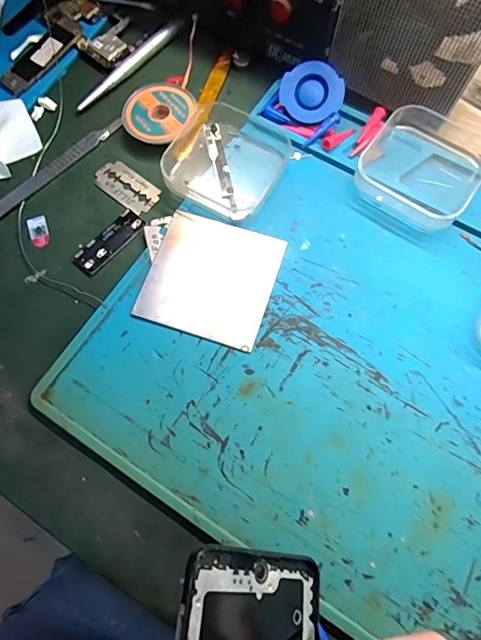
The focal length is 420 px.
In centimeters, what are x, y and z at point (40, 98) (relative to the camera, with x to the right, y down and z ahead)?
(-12.9, -14.3, 27.2)

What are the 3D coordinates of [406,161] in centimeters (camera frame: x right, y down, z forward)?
(9.9, -9.5, 25.1)

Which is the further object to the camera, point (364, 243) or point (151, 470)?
point (364, 243)

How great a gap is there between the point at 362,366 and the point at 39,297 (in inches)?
6.95

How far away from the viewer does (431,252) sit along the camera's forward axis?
0.237 metres

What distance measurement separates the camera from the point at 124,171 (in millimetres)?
258

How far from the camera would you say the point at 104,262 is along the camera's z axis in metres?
0.238

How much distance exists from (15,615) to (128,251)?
1.232 ft

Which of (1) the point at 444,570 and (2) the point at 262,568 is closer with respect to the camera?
(2) the point at 262,568

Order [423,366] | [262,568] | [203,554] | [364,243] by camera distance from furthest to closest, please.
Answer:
[364,243]
[423,366]
[262,568]
[203,554]

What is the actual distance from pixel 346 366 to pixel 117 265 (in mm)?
136

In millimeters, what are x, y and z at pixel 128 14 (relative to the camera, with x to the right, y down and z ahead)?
(-78, -212, 292)

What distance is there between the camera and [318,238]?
0.240 meters

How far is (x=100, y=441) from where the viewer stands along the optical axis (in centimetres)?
20.5

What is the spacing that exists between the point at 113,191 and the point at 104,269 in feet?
0.170

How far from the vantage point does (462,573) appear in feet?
0.607

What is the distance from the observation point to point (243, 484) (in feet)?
0.651

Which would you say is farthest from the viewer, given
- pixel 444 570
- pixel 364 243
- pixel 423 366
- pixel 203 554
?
pixel 364 243

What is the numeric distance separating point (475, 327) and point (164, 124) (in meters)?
0.212

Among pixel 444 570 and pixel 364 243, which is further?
pixel 364 243

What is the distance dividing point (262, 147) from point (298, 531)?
216 millimetres

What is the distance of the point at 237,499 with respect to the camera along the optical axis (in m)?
0.196

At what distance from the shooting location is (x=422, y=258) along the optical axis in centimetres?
23.6
